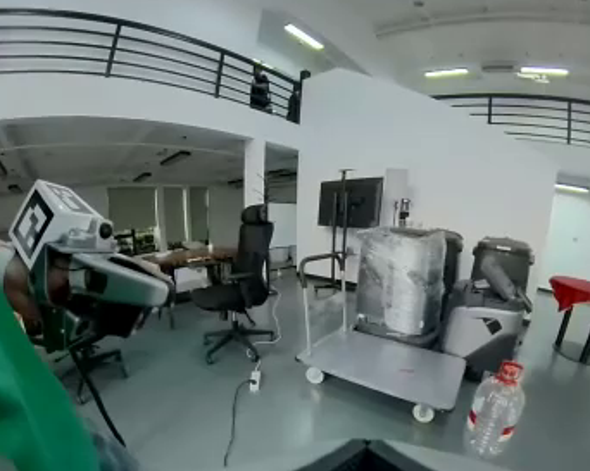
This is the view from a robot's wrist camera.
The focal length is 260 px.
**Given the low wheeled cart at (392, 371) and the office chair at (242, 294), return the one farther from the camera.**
The office chair

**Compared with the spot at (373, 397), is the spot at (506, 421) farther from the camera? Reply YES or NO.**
NO

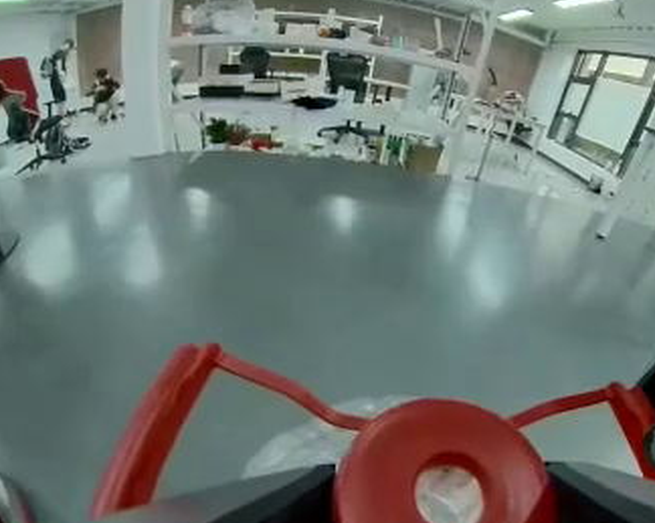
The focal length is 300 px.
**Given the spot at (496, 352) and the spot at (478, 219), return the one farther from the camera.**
The spot at (478, 219)

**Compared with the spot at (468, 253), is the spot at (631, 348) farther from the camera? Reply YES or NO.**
NO

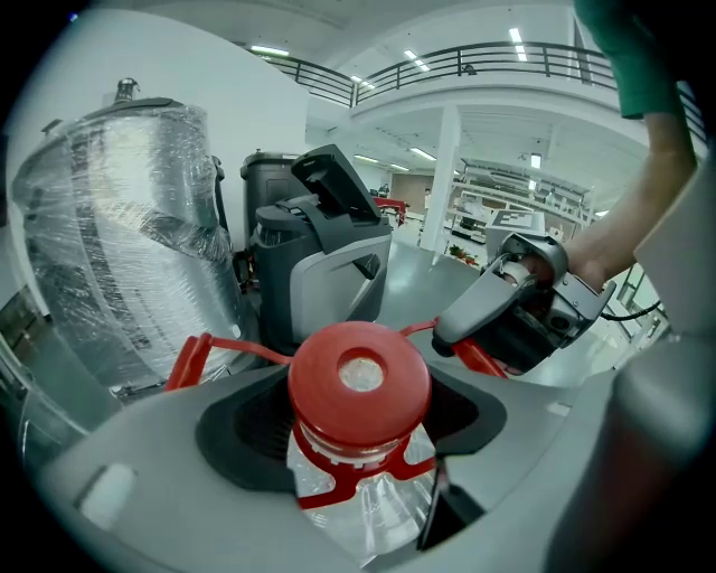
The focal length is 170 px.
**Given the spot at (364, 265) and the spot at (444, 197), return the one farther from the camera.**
The spot at (444, 197)

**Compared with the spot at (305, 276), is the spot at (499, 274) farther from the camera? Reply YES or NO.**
NO

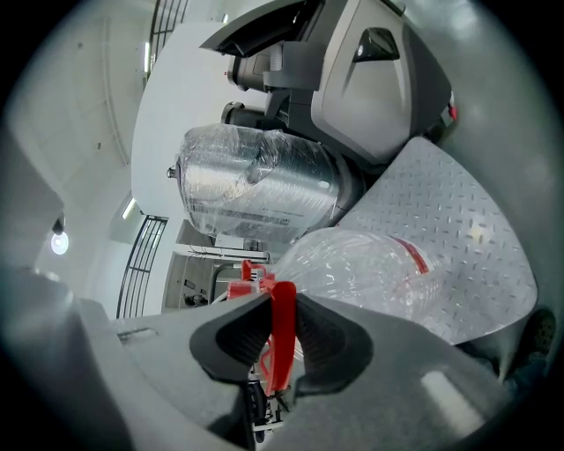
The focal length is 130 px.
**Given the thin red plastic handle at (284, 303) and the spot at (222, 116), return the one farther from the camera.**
The spot at (222, 116)

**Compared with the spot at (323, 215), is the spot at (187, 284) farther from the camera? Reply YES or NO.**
YES

